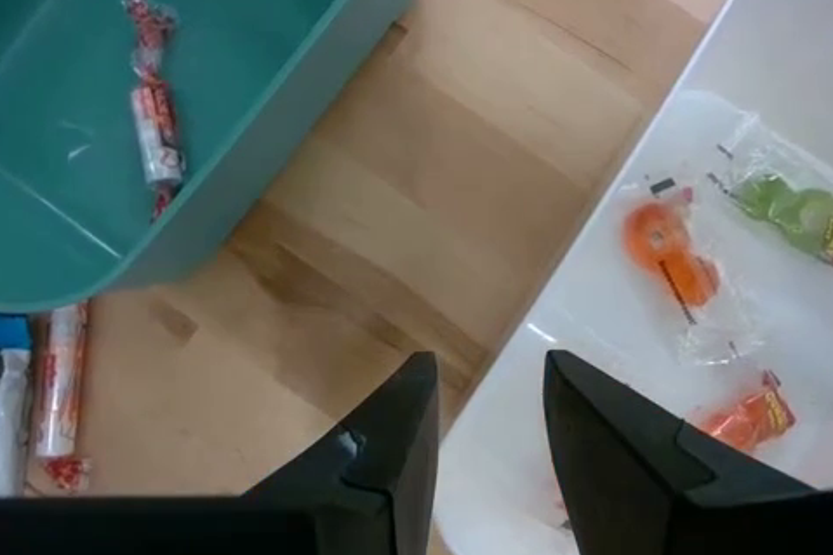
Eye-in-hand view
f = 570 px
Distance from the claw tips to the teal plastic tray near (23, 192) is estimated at 21.1 centimeters.
